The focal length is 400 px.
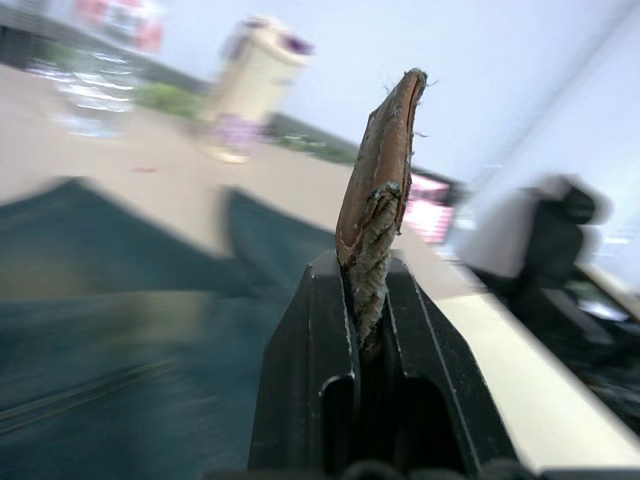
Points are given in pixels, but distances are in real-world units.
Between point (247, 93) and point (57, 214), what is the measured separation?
0.767ft

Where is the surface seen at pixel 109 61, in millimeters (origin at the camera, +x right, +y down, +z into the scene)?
(-177, -149, 327)

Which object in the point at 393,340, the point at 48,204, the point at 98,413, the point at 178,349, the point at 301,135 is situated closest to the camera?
the point at 393,340

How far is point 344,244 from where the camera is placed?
76 millimetres

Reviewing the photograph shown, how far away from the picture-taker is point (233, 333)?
11.15 inches

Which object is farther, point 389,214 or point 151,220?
point 151,220

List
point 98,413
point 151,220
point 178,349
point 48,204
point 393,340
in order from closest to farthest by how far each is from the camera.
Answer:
point 393,340, point 98,413, point 178,349, point 48,204, point 151,220

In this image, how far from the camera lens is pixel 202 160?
19.36 inches

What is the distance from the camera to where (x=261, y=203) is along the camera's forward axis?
1.597 ft

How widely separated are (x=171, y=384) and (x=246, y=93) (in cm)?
32.2

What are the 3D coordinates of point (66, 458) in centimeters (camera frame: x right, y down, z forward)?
(-11.3, 9.7, 17.3)

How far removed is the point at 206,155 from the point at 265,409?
1.580ft

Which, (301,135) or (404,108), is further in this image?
(301,135)

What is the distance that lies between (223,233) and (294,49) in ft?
0.708

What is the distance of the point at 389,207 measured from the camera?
0.224 ft

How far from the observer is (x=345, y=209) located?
81 mm

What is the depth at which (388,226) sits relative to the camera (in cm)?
6.9

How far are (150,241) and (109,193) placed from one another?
0.068m

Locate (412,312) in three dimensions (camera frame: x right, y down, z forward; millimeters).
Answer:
(15, 12, 67)

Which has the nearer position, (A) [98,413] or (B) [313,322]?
(B) [313,322]

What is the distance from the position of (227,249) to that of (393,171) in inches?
12.40

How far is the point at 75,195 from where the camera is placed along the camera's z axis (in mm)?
316

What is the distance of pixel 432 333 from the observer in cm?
6.4
